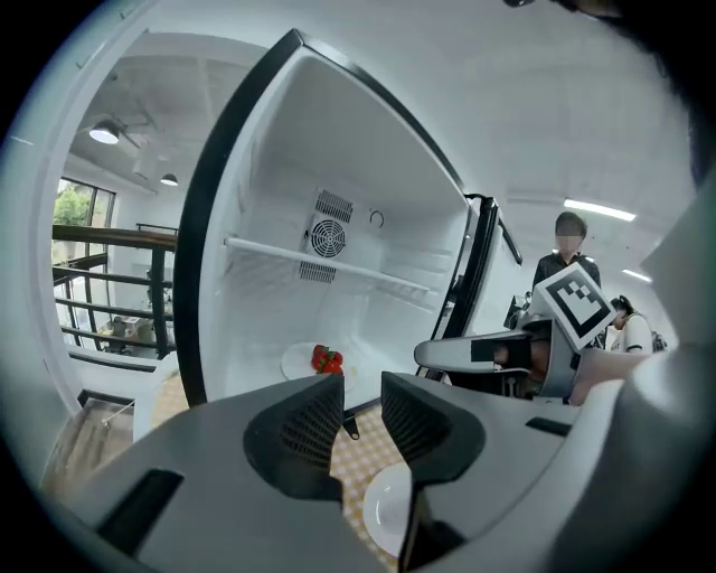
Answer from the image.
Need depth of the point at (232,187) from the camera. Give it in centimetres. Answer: 9.9 centimetres
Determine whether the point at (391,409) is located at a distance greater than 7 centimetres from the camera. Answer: yep
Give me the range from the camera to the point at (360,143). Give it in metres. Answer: 0.207 metres
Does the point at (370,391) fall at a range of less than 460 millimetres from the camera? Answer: yep
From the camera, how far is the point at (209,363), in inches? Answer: 4.5 inches
